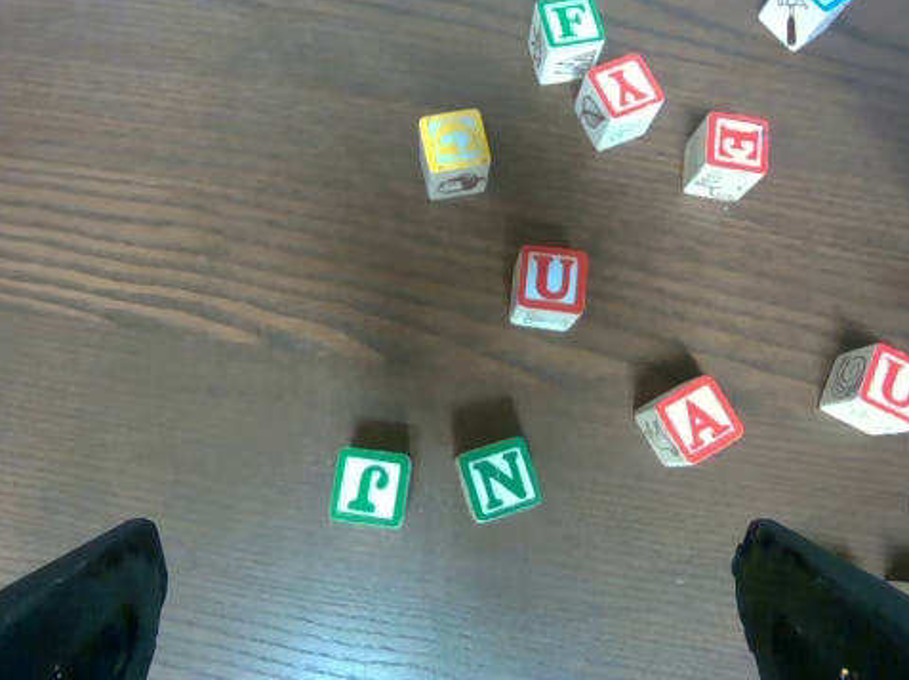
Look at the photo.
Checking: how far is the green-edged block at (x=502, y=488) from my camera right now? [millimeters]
Roughly 256 millimeters from the viewpoint.
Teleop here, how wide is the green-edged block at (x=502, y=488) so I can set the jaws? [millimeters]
I'd say 31 millimeters.
